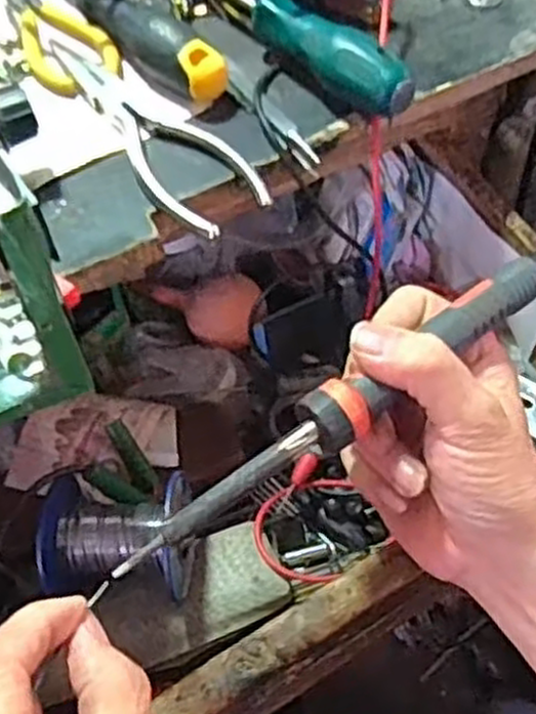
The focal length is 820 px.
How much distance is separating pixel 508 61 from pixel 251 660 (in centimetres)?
33.2

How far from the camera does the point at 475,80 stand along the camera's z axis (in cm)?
43.3

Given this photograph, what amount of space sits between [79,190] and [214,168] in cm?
6.4

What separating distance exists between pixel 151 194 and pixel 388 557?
19.9 centimetres

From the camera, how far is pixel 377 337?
1.053ft

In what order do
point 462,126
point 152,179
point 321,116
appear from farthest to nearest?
1. point 462,126
2. point 321,116
3. point 152,179

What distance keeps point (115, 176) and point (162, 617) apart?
0.218 metres

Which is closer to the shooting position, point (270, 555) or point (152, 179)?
point (152, 179)

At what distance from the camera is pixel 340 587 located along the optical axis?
0.367m

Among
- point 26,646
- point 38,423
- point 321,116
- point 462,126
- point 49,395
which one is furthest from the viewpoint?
point 462,126

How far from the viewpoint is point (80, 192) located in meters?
0.387

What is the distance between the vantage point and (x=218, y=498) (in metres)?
0.305

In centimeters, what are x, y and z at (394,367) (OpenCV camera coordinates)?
(4.8, 0.4, 31.2)

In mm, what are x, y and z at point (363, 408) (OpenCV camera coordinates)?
(37, 20, 316)

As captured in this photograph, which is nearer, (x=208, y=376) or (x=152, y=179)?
(x=152, y=179)

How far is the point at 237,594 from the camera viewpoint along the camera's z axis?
0.418m

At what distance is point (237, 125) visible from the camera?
1.353 ft

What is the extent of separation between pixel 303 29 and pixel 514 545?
26.4 centimetres

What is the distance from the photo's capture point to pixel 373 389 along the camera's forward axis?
321 millimetres

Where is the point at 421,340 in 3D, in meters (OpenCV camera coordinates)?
(0.059, -0.006, 0.314)

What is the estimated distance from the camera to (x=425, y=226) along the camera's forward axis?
0.550 metres

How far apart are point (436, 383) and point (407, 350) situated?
0.017 metres

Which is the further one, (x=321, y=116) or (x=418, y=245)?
(x=418, y=245)
